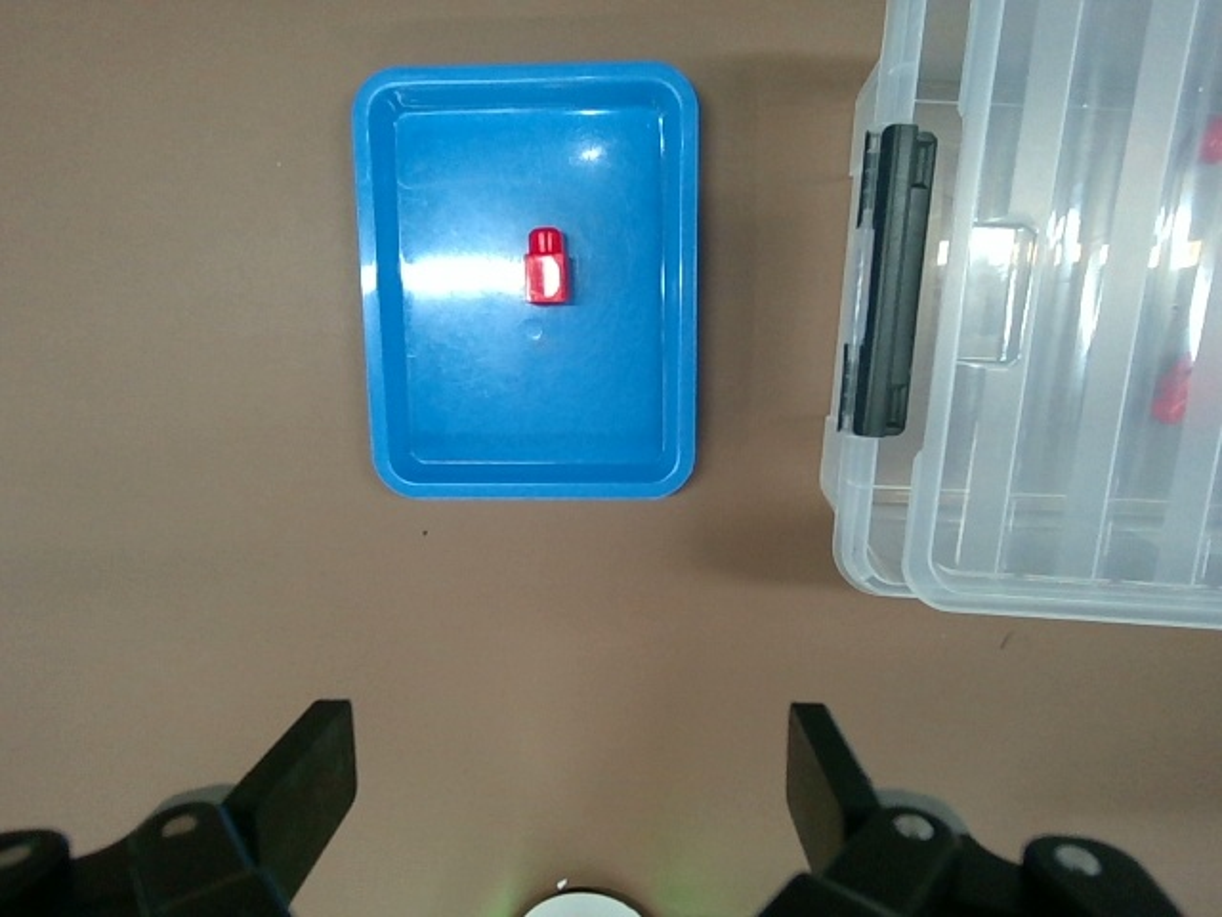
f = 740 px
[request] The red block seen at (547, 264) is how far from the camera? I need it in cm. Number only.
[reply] 57.0
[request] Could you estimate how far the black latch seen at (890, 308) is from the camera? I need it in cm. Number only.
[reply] 43.6
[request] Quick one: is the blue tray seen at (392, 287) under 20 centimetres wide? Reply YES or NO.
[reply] NO
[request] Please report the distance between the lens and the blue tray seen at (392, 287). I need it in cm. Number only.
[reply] 59.6
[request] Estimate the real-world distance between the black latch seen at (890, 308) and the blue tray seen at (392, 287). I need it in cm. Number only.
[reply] 38.2
